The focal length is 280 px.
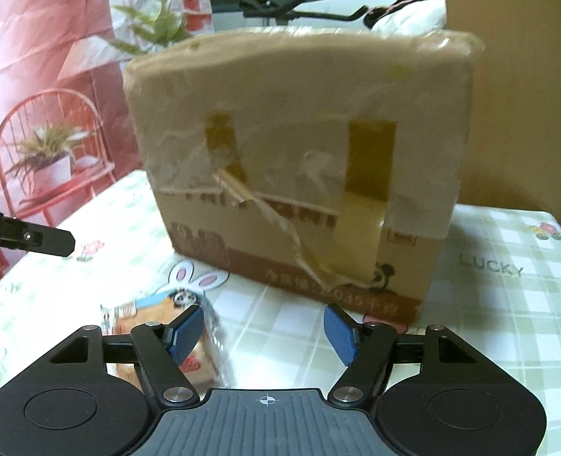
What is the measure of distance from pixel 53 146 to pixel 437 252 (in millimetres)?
1044

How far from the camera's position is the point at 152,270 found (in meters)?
0.348

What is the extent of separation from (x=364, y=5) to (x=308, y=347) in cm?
129.3

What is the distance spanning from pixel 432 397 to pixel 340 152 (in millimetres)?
153

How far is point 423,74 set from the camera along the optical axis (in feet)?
0.413

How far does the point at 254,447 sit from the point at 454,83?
0.173 m

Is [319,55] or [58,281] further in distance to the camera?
[58,281]

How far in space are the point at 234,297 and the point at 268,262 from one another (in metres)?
0.053

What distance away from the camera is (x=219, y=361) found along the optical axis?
223 mm

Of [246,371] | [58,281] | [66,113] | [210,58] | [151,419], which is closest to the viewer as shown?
[151,419]

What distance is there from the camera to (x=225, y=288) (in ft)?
0.975

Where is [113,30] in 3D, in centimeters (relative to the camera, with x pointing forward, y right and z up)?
(68.6, -55.1, 68.2)

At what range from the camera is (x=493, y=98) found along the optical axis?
1.280ft

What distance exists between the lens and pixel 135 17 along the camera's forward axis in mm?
714

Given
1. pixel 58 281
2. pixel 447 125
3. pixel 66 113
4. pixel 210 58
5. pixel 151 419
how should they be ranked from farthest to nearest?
pixel 66 113
pixel 58 281
pixel 210 58
pixel 447 125
pixel 151 419

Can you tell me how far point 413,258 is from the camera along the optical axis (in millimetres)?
194

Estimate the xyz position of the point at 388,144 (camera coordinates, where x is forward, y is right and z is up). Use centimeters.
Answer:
(15.9, 6.4, 5.0)

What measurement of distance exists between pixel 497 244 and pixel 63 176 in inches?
45.02

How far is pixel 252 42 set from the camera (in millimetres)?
159

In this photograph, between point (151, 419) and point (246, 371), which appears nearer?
point (151, 419)

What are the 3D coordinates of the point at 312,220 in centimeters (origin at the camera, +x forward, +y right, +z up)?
(21.7, 2.4, 0.6)

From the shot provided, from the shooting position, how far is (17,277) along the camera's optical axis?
1.197ft

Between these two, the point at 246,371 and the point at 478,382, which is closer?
the point at 478,382
